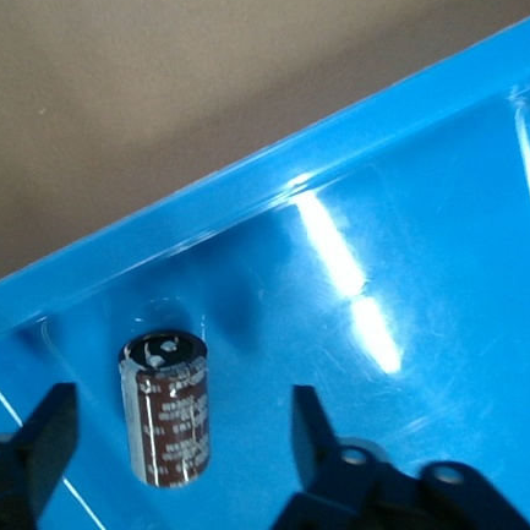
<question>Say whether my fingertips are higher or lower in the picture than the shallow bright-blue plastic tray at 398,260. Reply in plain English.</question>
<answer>In the picture, the fingertips appear lower than the shallow bright-blue plastic tray at 398,260.</answer>
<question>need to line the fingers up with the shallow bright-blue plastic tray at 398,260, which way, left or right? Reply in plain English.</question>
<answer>The lateral correction needed for the shallow bright-blue plastic tray at 398,260 is to the right.</answer>
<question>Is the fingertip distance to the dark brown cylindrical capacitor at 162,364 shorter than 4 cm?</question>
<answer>yes</answer>
